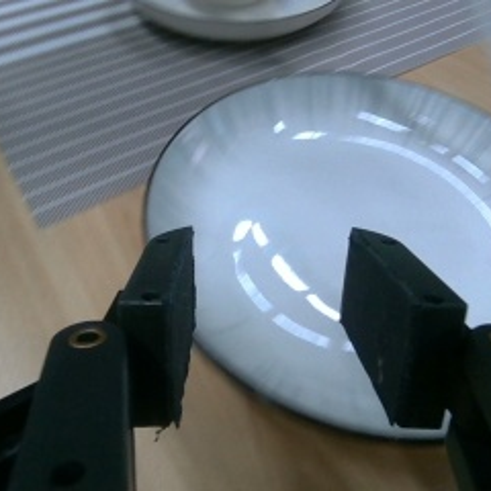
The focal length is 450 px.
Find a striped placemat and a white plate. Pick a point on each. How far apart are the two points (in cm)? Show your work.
Striped placemat: at (91, 82), depth ≈ 28.8 cm
White plate: at (201, 25), depth ≈ 28.3 cm
Offset across the image ≈ 8.0 cm
Depth offset = 28.8 - 28.3 = 0.5 cm
Total distance = √(offset across the image² + depth offset²) = √(8.0² + 0.5²) = 8.0 cm
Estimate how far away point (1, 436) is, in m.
0.07
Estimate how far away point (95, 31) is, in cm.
32.5
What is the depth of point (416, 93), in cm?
22.3
